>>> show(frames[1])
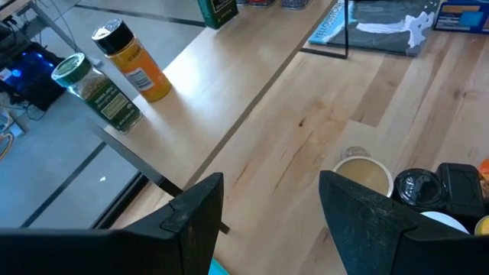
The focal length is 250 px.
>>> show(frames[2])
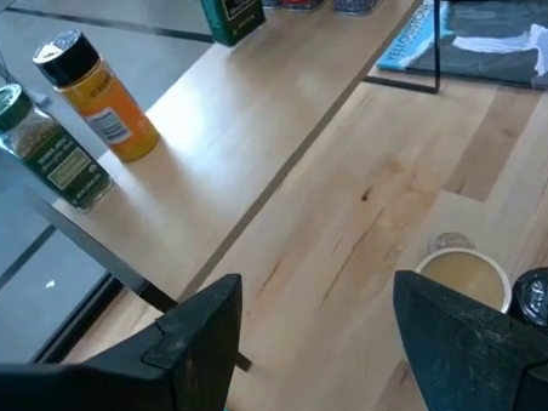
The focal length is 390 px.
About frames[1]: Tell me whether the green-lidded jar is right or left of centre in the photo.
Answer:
Left
